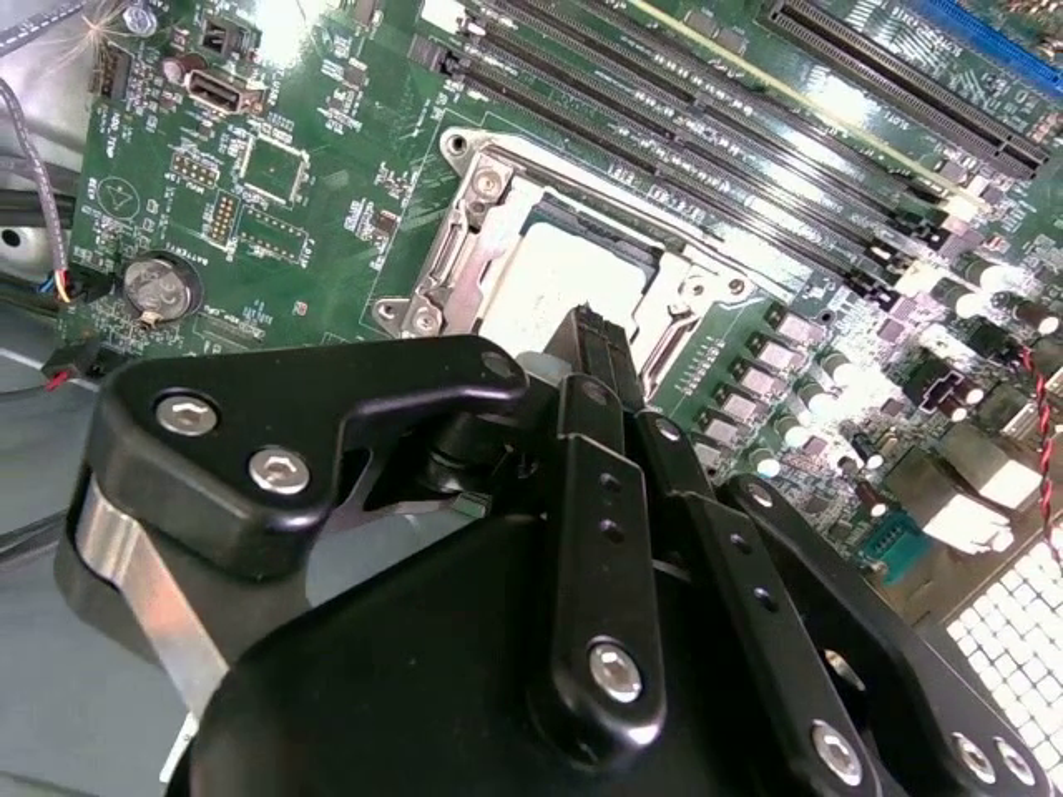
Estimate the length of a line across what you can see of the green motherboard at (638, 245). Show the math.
Physical span: about 29.9 cm
Edge pixels: (86, 164), (1052, 307)
Span in the image = sqrt((1052 - 86)^2 + (307 - 164)^2) = 977 px
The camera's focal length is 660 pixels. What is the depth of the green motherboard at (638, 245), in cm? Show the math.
Distance = focal length * physical span / span in the image = 660 * 29.9 / 977 = 20.2 cm
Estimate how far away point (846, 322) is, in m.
0.21
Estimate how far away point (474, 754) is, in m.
0.06
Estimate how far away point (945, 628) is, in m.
0.22
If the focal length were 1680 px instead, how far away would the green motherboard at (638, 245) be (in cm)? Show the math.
Distance = focal length * physical span / span in the image = 1680 * 29.9 / 977 = 51.4 cm
